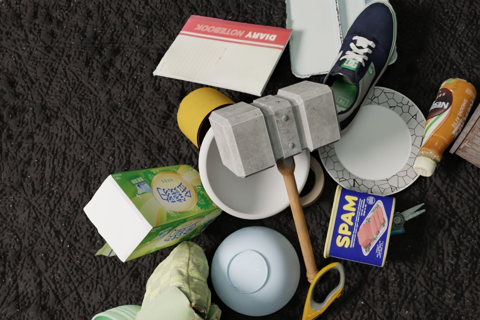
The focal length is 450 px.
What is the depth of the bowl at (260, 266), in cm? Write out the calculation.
Opposite edges: (255, 226), (255, 316)
Physical size ≈ 14.5 cm
Size in the image = 316 − 226 = 90 px
Distance = focal length × physical size ÷ size in the image = 450 × 14.5 ÷ 90 = 72.5 cm
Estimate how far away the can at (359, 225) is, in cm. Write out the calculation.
Opposite edges: (366, 193), (353, 261)
Physical size ≈ 11.0 cm
Size in the image = √((366 − 353)² + (261 − 193)²) = 69 px
Distance = focal length × physical size ÷ size in the image = 450 × 11.0 ÷ 69 = 71.7 cm
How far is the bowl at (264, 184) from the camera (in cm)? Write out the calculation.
Opposite edges: (198, 159), (305, 183)
Physical size ≈ 17.3 cm
Size in the image = √((305 − 198)² + (183 − 159)²) = 110 px
Distance = focal length × physical size ÷ size in the image = 450 × 17.3 ÷ 110 = 70.8 cm
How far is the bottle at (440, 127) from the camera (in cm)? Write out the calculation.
Opposite edges: (464, 79), (419, 175)
Physical size ≈ 17.1 cm
Size in the image = √((464 − 419)² + (175 − 79)²) = 106 px
Distance = focal length × physical size ÷ size in the image = 450 × 17.1 ÷ 106 = 72.6 cm
